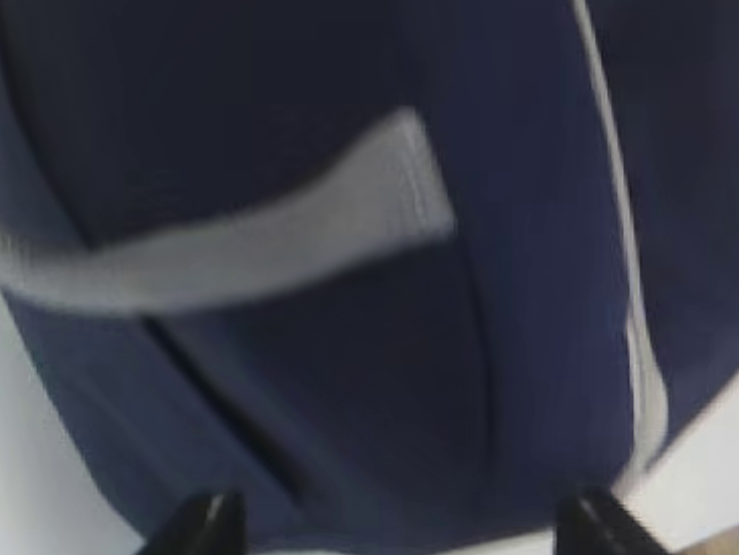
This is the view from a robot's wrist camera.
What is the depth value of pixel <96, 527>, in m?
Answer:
Around 0.325 m.
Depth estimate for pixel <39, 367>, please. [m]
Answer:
It's 0.313 m away.
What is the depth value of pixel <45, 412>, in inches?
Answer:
Depth: 12.7 in.
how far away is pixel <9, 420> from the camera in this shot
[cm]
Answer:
It's 31.8 cm away.
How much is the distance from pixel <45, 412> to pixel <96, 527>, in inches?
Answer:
1.6 in
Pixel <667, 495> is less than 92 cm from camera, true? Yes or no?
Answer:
Yes.
